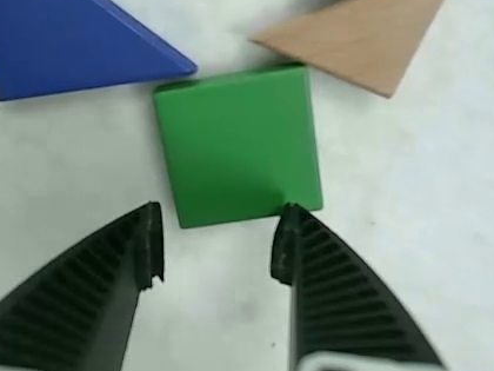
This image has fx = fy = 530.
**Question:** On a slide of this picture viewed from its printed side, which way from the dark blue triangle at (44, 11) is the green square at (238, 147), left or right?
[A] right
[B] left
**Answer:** A

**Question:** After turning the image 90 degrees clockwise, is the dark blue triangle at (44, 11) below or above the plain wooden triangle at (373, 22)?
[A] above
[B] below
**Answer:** A

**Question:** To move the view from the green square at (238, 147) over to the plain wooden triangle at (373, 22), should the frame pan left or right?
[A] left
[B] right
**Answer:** B

